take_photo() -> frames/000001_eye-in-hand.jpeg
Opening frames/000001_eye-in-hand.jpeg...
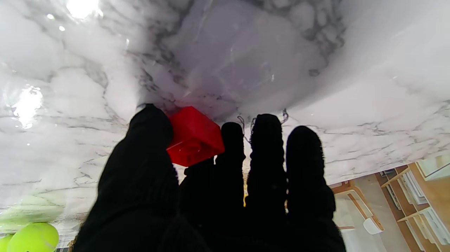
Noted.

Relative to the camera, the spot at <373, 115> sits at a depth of 6.4 in.
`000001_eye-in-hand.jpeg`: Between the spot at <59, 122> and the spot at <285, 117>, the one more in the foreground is the spot at <59, 122>.
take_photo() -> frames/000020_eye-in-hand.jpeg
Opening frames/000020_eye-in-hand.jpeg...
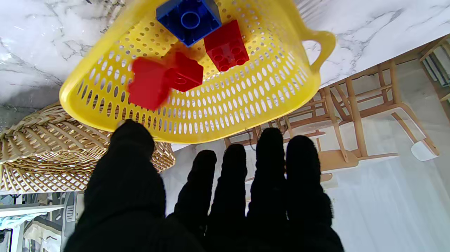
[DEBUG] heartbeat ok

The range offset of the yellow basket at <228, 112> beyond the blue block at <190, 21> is 3.7 in.
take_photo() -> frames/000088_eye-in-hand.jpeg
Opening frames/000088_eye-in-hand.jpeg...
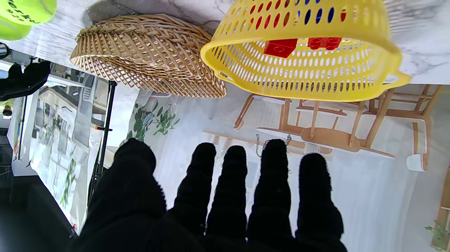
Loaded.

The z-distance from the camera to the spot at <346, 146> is 24.2 in.
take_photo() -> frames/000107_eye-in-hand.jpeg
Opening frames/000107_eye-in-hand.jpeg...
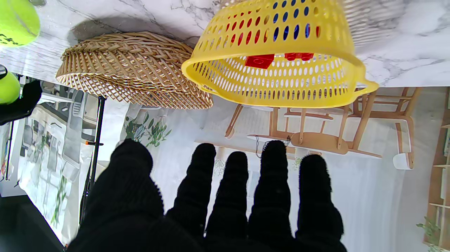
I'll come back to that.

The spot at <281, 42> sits 5.1 in from the camera.
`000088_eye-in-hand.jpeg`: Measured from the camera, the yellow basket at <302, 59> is 10.0 in away.
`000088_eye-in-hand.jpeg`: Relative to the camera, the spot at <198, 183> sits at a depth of 4.8 in.
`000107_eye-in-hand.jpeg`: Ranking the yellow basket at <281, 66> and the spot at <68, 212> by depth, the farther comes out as the spot at <68, 212>.
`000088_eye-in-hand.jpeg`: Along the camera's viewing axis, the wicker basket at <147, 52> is 9.2 in out.
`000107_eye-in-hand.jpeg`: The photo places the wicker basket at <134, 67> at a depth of 9.6 in.
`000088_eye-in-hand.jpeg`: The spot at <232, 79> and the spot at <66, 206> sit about 89.9 in from each other.
